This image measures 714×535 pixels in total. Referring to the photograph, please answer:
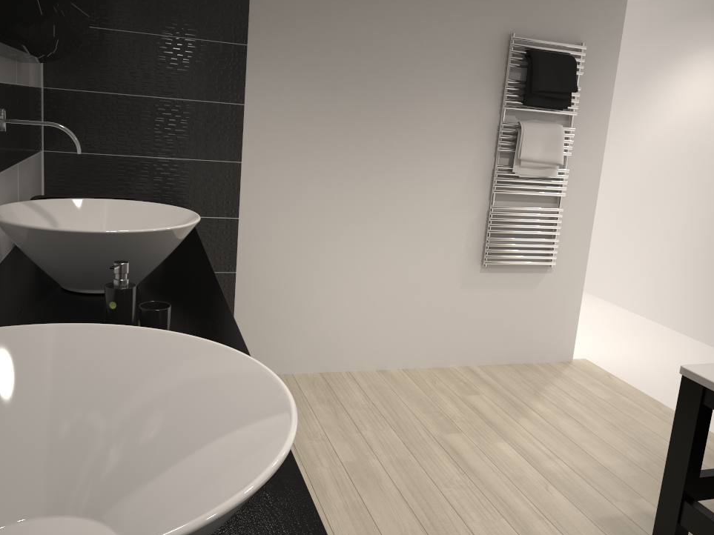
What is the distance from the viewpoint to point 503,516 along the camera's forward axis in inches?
96.5

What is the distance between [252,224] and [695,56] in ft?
12.0

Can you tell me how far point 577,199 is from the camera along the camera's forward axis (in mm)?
3883

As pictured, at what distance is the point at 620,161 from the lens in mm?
5593

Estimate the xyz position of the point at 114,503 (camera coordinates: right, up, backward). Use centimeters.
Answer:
(-31, -30, -84)

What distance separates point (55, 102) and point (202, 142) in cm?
66

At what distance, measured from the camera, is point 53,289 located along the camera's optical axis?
6.05 feet

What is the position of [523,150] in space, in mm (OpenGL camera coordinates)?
(910, 640, -3581)

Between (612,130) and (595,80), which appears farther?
(612,130)

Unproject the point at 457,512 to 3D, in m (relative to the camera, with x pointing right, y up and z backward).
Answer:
(0.37, -0.90, -2.45)

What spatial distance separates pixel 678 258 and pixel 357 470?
11.5ft

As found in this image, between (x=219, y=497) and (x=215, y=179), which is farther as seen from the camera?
(x=215, y=179)

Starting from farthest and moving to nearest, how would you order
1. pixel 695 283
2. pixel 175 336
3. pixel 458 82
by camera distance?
pixel 695 283
pixel 458 82
pixel 175 336

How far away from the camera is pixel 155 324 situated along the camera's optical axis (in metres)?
1.32

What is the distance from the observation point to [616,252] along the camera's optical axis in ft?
18.5

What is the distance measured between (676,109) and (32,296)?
15.8ft

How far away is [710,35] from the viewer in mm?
4704

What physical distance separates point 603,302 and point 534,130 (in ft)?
8.64

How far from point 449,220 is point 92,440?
295 centimetres

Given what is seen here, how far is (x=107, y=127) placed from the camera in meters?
3.00

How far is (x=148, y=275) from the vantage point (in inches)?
81.8

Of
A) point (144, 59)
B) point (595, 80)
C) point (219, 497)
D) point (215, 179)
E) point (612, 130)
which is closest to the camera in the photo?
point (219, 497)

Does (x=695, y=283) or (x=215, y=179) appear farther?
(x=695, y=283)
